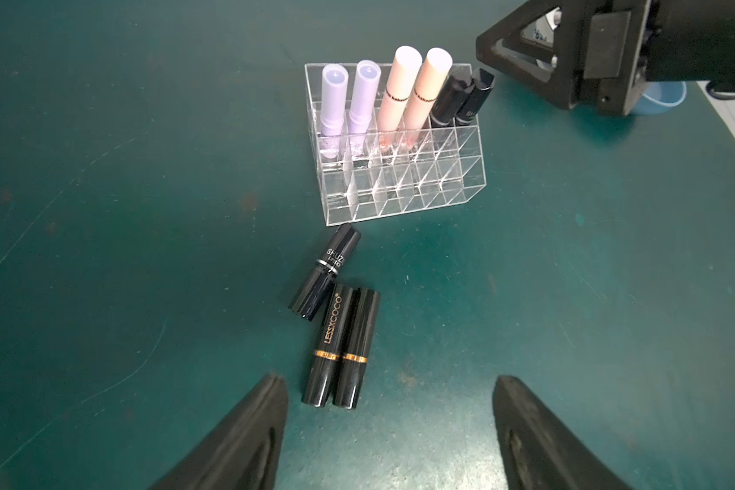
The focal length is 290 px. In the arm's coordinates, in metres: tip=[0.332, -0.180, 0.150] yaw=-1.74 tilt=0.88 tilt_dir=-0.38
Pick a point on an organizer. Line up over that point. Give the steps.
Organizer: at (407, 207)
Going straight down, the gripper lands at: (349, 372)
Offset right in the picture ≈ 0.050 m
Offset up in the picture ≈ 0.131 m
Picture right, in the arm's axes = (cos(yaw), sin(yaw)) = (cos(-1.74), sin(-1.74)) = (-0.168, -0.986)
Picture up, in the arm's axes = (-sin(yaw), cos(yaw)) = (0.986, -0.168)
Move = offset right × picture right + offset up × picture up = 0.050 × (-0.168, -0.986) + 0.131 × (0.986, -0.168) = (0.121, -0.071) m
Target = tip + move = (0.332, -0.180) + (0.121, -0.071) = (0.453, -0.251) m
Length of the move = √(0.121² + (-0.071)²) = 0.140 m
Lined up to begin with (within 0.02 m)? 0.140 ≥ 0.02, so no
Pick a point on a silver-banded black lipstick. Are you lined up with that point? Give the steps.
Silver-banded black lipstick: at (325, 269)
Going straight down, the gripper lands at: (349, 372)
Offset right in the picture ≈ -0.022 m
Offset up in the picture ≈ 0.068 m
Picture right, in the arm's axes = (cos(yaw), sin(yaw)) = (cos(-1.74), sin(-1.74)) = (-0.168, -0.986)
Picture up, in the arm's axes = (-sin(yaw), cos(yaw)) = (0.986, -0.168)
Move = offset right × picture right + offset up × picture up = -0.022 × (-0.168, -0.986) + 0.068 × (0.986, -0.168) = (0.071, 0.010) m
Target = tip + move = (0.332, -0.180) + (0.071, 0.010) = (0.403, -0.170) m
Length of the move = √(0.071² + 0.010²) = 0.072 m
Lined up (within 0.02 m)? 0.072 ≥ 0.02, so no
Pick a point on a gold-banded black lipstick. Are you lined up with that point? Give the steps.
Gold-banded black lipstick: at (329, 336)
Going straight down, the gripper lands at: (349, 372)
Offset right in the picture ≈ -0.015 m
Offset up in the picture ≈ 0.022 m
Picture right, in the arm's axes = (cos(yaw), sin(yaw)) = (cos(-1.74), sin(-1.74)) = (-0.168, -0.986)
Picture up, in the arm's axes = (-sin(yaw), cos(yaw)) = (0.986, -0.168)
Move = offset right × picture right + offset up × picture up = -0.015 × (-0.168, -0.986) + 0.022 × (0.986, -0.168) = (0.024, 0.011) m
Target = tip + move = (0.332, -0.180) + (0.024, 0.011) = (0.356, -0.169) m
Length of the move = √(0.024² + 0.011²) = 0.026 m
Lined up (within 0.02 m)? 0.026 ≥ 0.02, so no
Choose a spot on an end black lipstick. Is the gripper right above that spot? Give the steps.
End black lipstick: at (474, 105)
Going straight down, the gripper lands at: (349, 372)
Offset right in the picture ≈ 0.073 m
Offset up in the picture ≈ 0.166 m
Picture right, in the arm's axes = (cos(yaw), sin(yaw)) = (cos(-1.74), sin(-1.74)) = (-0.168, -0.986)
Picture up, in the arm's axes = (-sin(yaw), cos(yaw)) = (0.986, -0.168)
Move = offset right × picture right + offset up × picture up = 0.073 × (-0.168, -0.986) + 0.166 × (0.986, -0.168) = (0.151, -0.100) m
Target = tip + move = (0.332, -0.180) + (0.151, -0.100) = (0.483, -0.280) m
Length of the move = √(0.151² + (-0.100)²) = 0.181 m
Lined up (within 0.02 m)? 0.181 ≥ 0.02, so no
